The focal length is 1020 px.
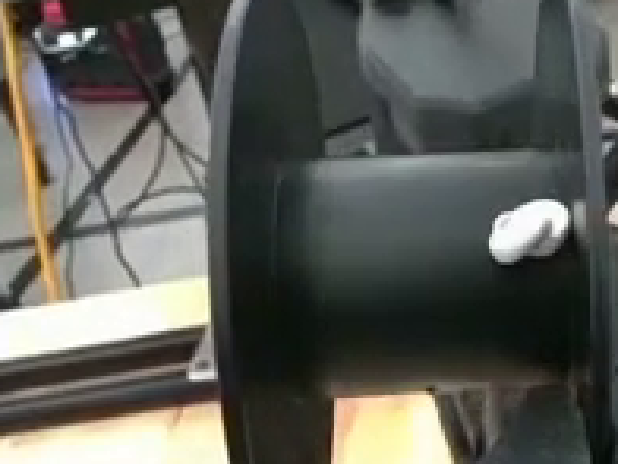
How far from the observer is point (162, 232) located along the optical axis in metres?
2.70

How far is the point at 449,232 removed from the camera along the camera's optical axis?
122 millimetres

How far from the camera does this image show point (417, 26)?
0.903ft

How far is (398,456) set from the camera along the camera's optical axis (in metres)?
0.63

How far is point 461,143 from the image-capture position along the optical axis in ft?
0.86

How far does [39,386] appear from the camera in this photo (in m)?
0.82

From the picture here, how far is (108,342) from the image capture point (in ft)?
2.70

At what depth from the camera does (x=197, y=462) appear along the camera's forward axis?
68.7 cm

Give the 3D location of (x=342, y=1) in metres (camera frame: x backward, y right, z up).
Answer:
(-0.399, 0.014, 0.088)

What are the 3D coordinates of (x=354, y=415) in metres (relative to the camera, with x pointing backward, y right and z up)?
(-0.679, 0.032, -0.121)

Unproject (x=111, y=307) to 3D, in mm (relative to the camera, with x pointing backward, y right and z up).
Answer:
(-909, -161, -65)

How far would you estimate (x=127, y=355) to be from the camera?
0.81m
